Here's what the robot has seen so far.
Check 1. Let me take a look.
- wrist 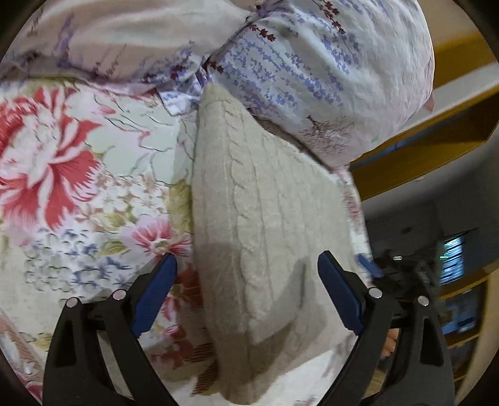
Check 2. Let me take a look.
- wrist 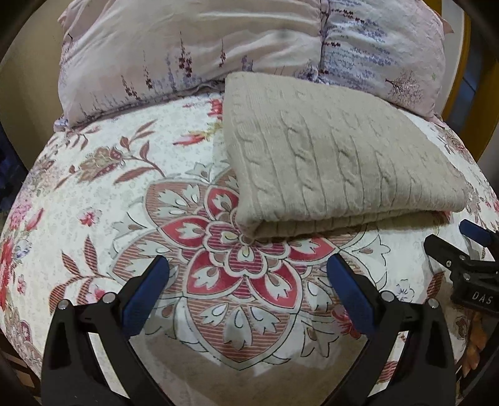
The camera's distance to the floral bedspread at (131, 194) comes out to 149 mm.
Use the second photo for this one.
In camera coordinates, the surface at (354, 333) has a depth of 85 mm.
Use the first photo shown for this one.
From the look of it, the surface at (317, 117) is 250 mm from the camera.
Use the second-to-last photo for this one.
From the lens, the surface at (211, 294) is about 99 mm away.
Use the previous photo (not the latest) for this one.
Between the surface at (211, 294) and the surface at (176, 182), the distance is 82 mm.
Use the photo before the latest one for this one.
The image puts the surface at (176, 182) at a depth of 134 mm.
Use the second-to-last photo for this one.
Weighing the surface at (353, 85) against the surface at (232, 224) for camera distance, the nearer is the surface at (232, 224).
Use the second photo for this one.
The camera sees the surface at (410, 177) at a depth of 97 mm.
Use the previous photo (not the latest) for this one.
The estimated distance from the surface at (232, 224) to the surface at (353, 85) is 247 mm.
